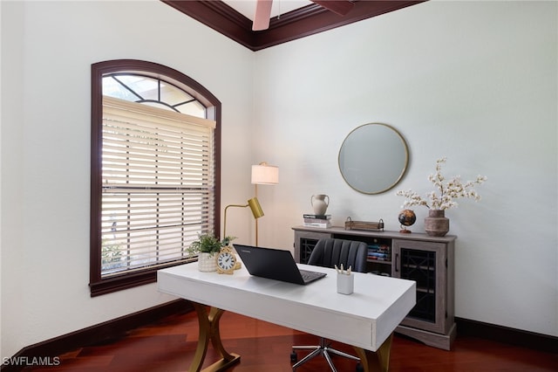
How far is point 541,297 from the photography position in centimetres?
270

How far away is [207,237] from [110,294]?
135cm

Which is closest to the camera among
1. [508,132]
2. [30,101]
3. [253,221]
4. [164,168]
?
[30,101]

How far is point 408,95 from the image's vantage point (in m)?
3.30

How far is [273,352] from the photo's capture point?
261cm

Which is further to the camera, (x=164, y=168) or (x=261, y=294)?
(x=164, y=168)

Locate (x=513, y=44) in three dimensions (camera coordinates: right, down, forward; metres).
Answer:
(2.01, -1.21, 2.83)

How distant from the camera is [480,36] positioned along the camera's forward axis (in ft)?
9.73

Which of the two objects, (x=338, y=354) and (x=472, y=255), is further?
(x=472, y=255)

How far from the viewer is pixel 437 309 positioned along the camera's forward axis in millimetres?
2732

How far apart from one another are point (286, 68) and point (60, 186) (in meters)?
2.81

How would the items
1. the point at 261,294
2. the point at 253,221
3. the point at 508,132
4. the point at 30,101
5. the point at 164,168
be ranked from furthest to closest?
the point at 253,221 → the point at 164,168 → the point at 508,132 → the point at 30,101 → the point at 261,294

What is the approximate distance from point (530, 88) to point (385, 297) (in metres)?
2.37

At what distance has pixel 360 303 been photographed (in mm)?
1552

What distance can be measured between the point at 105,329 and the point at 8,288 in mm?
834

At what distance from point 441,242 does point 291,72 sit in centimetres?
261

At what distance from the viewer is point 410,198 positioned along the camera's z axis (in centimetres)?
317

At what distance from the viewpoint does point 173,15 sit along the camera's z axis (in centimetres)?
340

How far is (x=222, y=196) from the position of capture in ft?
13.1

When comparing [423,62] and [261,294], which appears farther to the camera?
[423,62]

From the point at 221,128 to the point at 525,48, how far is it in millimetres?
3047

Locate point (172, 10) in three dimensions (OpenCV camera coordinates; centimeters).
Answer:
(-109, -179, 338)

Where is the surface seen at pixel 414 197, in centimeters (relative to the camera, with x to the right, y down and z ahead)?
(122, 11, 298)
